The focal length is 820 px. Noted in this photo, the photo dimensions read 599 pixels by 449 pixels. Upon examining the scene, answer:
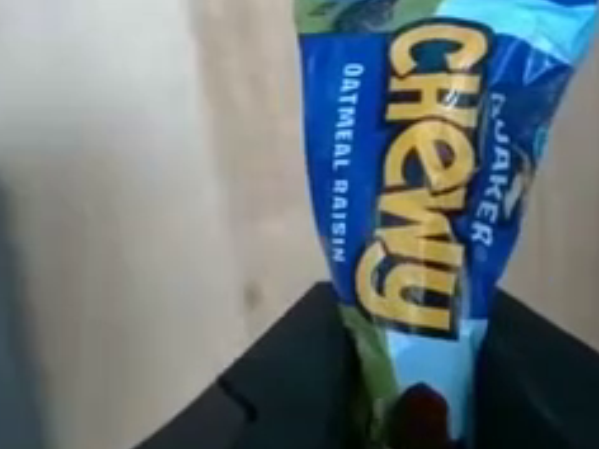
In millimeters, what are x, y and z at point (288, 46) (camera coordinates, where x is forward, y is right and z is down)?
(166, -2, -36)

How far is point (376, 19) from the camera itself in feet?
0.269

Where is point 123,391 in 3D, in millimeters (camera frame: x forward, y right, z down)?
(169, -36, 34)

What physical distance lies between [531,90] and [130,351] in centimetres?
11.3

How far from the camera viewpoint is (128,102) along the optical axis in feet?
0.555

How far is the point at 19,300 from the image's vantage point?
0.171 m

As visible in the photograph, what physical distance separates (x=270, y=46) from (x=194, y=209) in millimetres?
37

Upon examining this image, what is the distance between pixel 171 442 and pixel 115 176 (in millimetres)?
112

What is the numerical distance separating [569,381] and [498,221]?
0.016 meters

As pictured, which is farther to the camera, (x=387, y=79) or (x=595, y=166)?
(x=595, y=166)

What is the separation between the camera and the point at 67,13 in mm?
170

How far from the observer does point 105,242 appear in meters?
0.169

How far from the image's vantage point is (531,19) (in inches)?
3.11

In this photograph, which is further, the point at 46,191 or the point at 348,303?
the point at 46,191

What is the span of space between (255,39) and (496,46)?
3.72 inches

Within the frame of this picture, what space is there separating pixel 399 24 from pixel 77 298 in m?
0.111

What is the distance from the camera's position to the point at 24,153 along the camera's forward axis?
0.171m

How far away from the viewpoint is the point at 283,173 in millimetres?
166

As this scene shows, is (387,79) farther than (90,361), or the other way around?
(90,361)

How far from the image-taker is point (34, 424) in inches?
6.72

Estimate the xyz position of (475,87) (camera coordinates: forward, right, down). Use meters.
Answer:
(0.079, 0.017, -0.013)
